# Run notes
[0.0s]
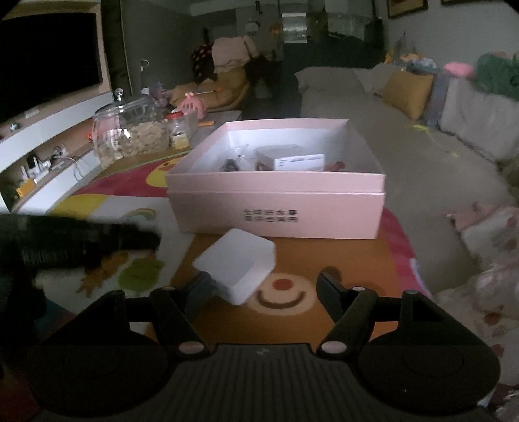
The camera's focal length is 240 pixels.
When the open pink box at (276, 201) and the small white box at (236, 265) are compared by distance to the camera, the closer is the small white box.
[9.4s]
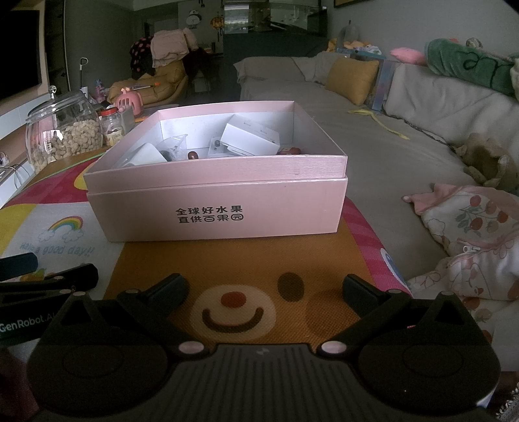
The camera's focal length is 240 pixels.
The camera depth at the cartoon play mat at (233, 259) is seventeen centimetres.
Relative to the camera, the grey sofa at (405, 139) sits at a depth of sixty-two centimetres.
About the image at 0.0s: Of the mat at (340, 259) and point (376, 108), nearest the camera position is the mat at (340, 259).
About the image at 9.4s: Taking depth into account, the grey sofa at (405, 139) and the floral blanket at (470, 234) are forty-six centimetres apart.
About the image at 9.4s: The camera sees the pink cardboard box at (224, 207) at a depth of seventeen centimetres.
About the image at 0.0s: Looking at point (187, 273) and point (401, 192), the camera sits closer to point (187, 273).
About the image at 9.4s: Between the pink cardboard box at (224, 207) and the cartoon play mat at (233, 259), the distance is four centimetres.
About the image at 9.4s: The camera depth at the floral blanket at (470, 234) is twenty-seven centimetres.
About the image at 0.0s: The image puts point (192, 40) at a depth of two hundred sixteen centimetres.
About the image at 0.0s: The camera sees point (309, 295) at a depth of seventeen centimetres.
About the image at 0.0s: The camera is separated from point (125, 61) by two hundred twenty-three centimetres.
